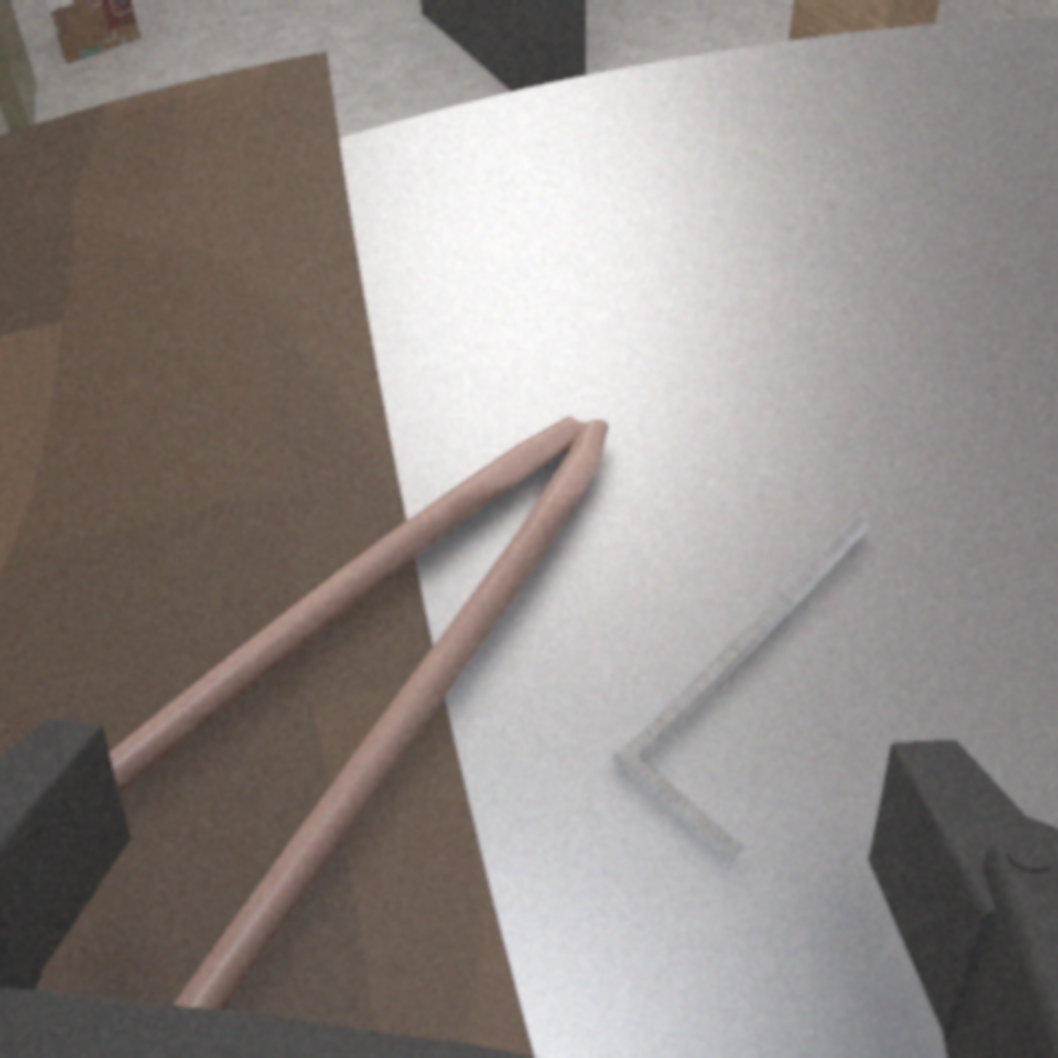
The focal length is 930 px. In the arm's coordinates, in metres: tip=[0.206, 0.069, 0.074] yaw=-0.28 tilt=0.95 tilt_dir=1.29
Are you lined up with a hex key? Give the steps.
Hex key: at (706, 688)
Spot straight below the gripper: (495, 853)
Offset right in the picture ≈ 0.029 m
Offset up in the picture ≈ 0.023 m
Picture right, in the arm's axes = (cos(yaw), sin(yaw)) = (cos(-0.28), sin(-0.28)) = (0.961, -0.276)
Picture up, in the arm's axes = (-sin(yaw), cos(yaw)) = (0.276, 0.961)
Move = offset right × picture right + offset up × picture up = 0.029 × (0.961, -0.276) + 0.023 × (0.276, 0.961) = (0.034, 0.014) m
New position = tip + move = (0.206, 0.069) + (0.034, 0.014) = (0.240, 0.083) m
Distance to move = √(0.034² + 0.014²) = 0.037 m
Lined up (within 0.02 m)? 0.037 ≥ 0.02, so no
